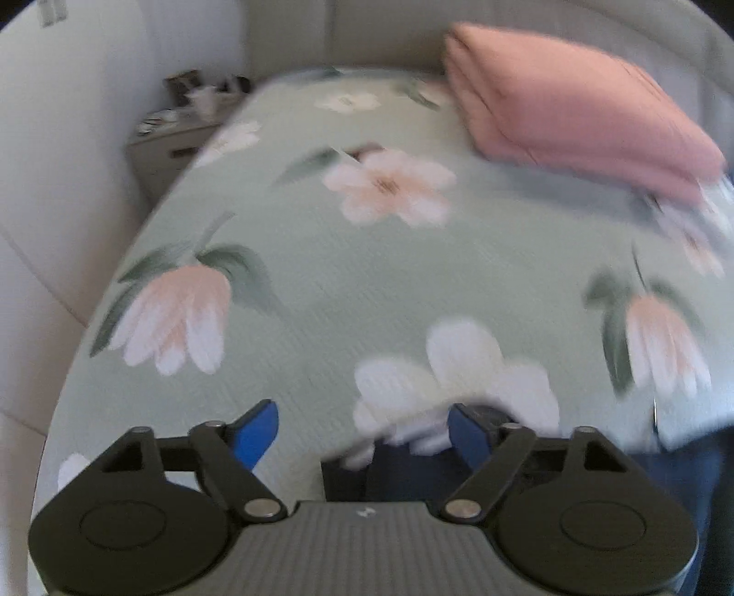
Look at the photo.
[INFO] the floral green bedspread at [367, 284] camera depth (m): 0.383
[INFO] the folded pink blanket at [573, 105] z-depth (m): 0.397
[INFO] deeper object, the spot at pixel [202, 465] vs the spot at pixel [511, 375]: spot at pixel [511, 375]
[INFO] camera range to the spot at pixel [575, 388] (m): 0.302
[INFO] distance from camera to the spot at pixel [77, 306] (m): 0.875
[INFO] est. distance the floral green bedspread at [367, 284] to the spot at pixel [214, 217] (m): 0.266
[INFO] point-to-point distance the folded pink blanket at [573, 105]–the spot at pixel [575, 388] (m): 0.447
